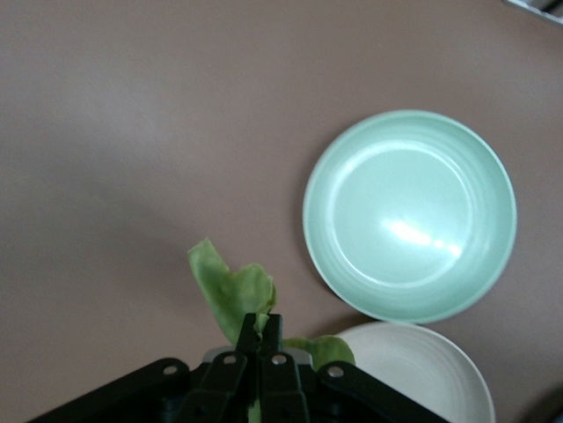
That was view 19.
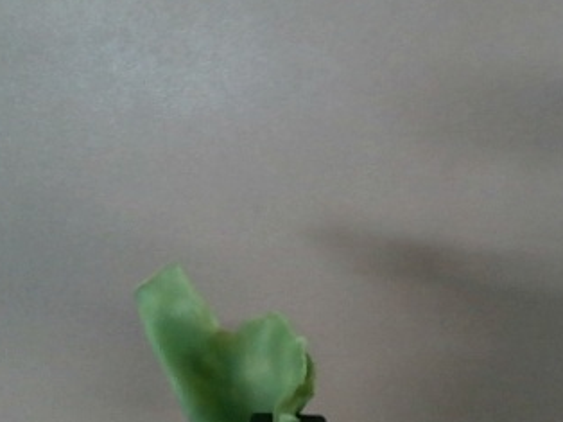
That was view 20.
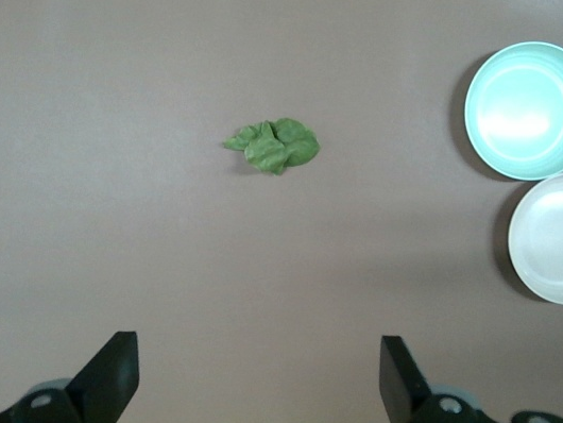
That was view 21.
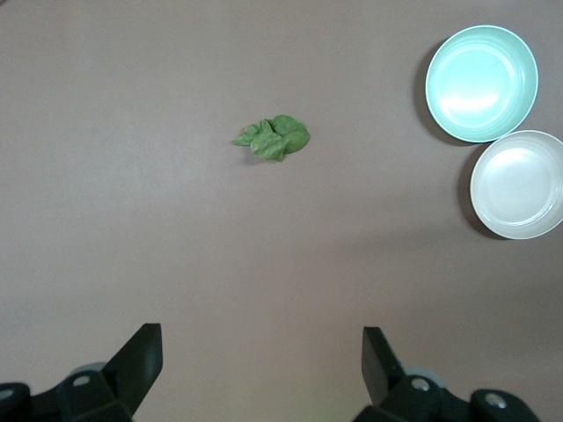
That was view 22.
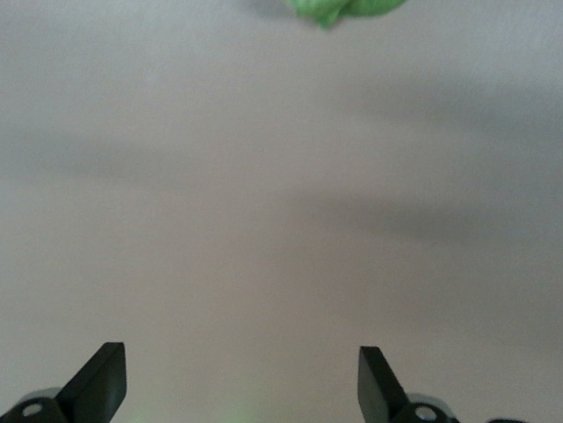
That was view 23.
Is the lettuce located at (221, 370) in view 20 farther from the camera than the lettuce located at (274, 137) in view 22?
Nope
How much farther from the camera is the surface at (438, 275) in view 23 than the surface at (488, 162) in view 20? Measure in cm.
14.0
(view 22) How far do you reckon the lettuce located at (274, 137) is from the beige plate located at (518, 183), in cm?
46.2
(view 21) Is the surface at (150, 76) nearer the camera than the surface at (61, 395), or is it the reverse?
surface at (61, 395)
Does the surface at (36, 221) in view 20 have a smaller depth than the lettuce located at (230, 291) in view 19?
Nope
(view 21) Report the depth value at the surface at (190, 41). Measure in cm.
59.2
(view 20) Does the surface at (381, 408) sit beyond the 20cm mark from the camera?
Yep
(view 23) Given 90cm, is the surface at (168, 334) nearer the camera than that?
Yep
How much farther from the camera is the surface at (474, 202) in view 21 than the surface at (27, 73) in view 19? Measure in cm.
27.1
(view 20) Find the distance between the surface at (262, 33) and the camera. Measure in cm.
27.9
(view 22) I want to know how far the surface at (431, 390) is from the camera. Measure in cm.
10.2
